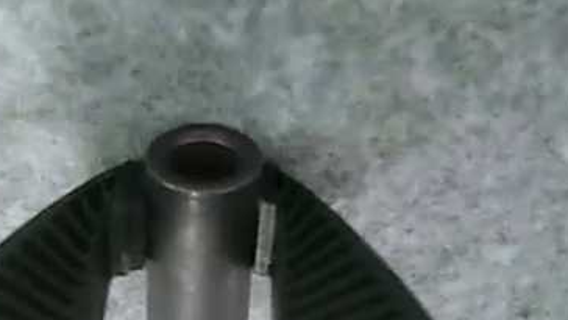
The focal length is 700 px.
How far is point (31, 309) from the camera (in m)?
0.09
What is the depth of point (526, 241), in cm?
12.3
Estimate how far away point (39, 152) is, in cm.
11.4
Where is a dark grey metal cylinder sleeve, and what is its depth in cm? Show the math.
Position in the image: (205, 167)
Edge pixels: (147, 238), (255, 238)
Size in pixels = 255 − 147 = 108 px
Real size ≈ 1.7 cm
Depth = focal length × real size ÷ size in pixels = 700 × 1.7 ÷ 108 = 11.0 cm
